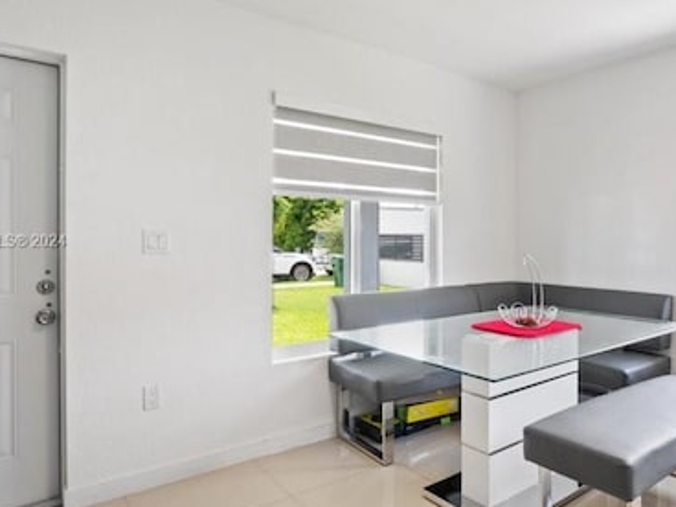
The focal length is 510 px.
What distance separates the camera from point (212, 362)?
2974 mm

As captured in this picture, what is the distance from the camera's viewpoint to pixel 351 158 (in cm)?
342

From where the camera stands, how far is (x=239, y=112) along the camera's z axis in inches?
119

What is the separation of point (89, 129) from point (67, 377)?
116cm

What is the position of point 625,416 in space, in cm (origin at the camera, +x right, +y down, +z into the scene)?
(114, 65, 189)

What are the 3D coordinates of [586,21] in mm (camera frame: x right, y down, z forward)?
(1464, -1369, 2797)

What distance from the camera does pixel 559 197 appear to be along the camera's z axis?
3.89 m

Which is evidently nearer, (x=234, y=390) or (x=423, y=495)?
(x=423, y=495)

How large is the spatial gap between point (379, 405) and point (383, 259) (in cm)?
118

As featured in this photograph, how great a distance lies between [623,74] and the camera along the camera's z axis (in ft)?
11.1

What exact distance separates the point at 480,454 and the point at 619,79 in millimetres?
2817

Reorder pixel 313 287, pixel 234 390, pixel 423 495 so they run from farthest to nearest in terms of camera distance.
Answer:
pixel 313 287 → pixel 234 390 → pixel 423 495

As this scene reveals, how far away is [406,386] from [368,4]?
211 centimetres

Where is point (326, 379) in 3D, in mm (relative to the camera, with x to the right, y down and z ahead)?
(-53, 790, 3306)

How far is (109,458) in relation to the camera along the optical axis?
2.73 meters

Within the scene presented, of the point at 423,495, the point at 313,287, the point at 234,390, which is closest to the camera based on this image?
the point at 423,495

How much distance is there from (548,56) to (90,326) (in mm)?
3212

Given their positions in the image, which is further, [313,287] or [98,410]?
[313,287]

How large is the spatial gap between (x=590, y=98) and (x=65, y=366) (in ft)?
12.2

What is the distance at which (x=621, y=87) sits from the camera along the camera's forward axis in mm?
3390

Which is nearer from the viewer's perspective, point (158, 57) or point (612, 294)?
point (158, 57)

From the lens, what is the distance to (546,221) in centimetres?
400

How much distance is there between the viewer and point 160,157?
9.23ft
